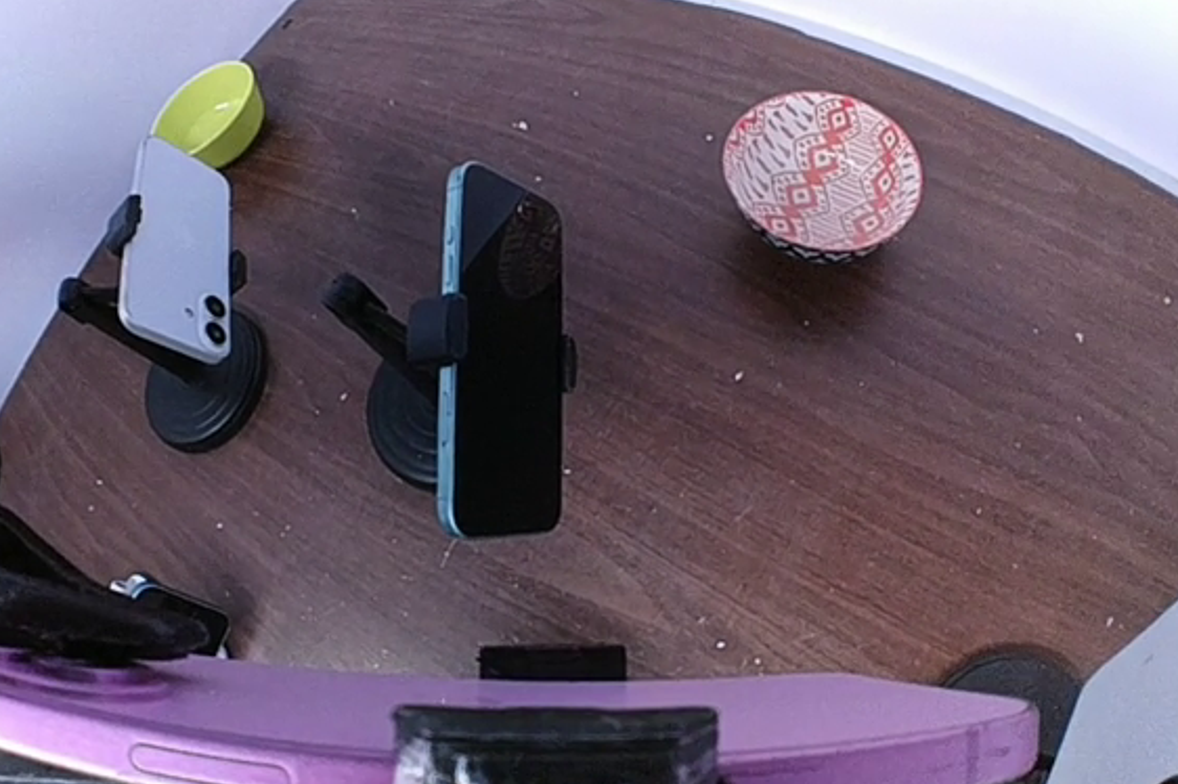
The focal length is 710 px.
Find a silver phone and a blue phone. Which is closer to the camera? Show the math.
Silver phone: at (179, 254), depth ≈ 35.4 cm
Blue phone: at (499, 426), depth ≈ 27.3 cm
Comparison: 27.3 < 35.4
Closer: blue phone
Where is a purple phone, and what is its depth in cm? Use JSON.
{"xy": [248, 734], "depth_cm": 6.3}
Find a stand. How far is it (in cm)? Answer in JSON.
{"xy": [195, 401], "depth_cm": 47.3}
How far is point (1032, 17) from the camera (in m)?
0.357
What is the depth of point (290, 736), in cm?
6.5
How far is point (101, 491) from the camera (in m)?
0.490
